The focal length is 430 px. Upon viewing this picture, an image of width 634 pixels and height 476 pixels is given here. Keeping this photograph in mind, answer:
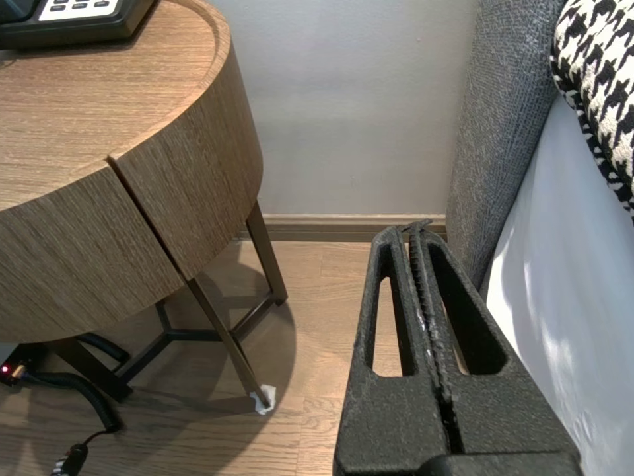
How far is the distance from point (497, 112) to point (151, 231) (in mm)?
342

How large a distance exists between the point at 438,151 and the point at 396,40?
23.9 centimetres

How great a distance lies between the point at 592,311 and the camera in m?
0.29

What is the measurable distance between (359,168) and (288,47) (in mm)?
287

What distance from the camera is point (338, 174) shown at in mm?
912

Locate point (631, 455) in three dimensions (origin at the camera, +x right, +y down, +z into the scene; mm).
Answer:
(193, 133, 246)

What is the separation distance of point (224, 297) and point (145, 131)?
0.68 meters

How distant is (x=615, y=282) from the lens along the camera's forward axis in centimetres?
26.2

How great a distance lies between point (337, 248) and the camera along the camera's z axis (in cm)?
106.9

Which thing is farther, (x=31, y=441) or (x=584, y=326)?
(x=31, y=441)

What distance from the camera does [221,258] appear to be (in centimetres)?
104.6

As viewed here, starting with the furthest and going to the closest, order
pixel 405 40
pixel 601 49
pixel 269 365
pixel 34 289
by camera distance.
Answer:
pixel 269 365 > pixel 405 40 > pixel 34 289 > pixel 601 49

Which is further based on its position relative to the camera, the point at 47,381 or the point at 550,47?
the point at 47,381

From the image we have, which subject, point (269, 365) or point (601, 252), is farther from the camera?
point (269, 365)

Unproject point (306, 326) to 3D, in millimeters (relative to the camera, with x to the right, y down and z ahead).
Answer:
(-21, 196, 940)

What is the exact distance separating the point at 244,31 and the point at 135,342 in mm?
655

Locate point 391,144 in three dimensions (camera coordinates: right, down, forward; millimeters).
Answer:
(145, -181, 818)

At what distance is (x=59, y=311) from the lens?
1.198 ft

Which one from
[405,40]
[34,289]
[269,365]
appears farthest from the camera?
[269,365]

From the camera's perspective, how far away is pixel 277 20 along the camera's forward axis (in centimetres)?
66.0

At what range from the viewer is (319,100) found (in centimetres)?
76.6

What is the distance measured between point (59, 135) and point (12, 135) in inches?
1.62

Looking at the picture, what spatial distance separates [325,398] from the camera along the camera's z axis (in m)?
0.84
